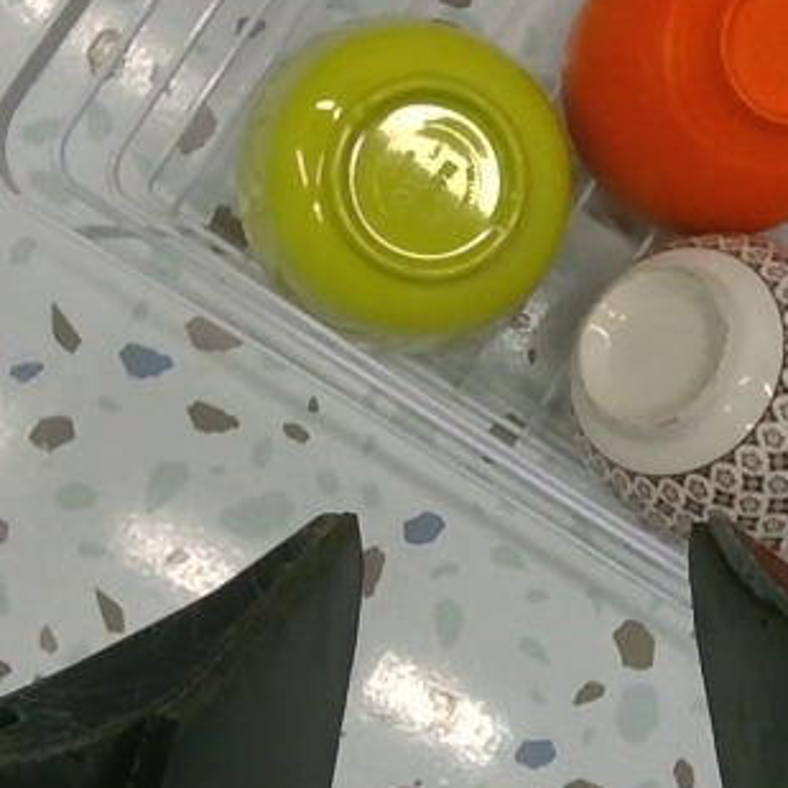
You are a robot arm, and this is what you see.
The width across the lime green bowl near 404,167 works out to 0.103 meters.
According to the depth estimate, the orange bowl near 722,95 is 0.311 meters from the camera.
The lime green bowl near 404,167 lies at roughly 0.295 meters from the camera.
